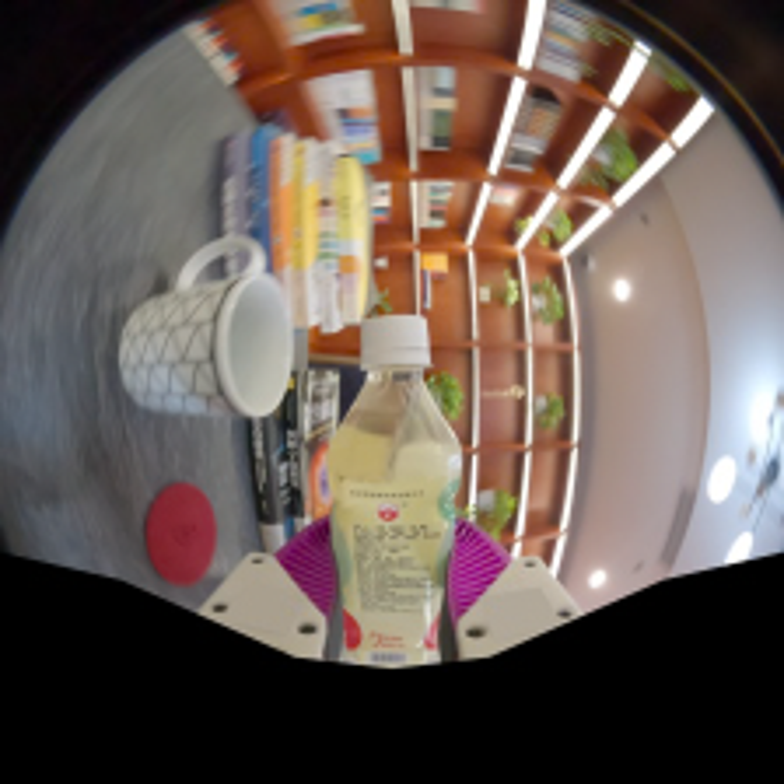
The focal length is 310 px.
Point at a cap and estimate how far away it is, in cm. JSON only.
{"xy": [386, 341], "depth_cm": 10.6}
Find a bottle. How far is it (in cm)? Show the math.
Pixel: (393, 463)
Opposite edges: (334, 491), (456, 491)
Apparent span = 456 - 334 = 122 px
Real span ≈ 4.1 cm
Distance = focal length * real span / apparent span = 310 * 4.1 / 122 = 10.4 cm
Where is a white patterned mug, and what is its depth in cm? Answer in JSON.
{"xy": [218, 348], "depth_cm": 11.6}
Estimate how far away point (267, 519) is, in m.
0.300
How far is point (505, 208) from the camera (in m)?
1.889
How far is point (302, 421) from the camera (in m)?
0.336
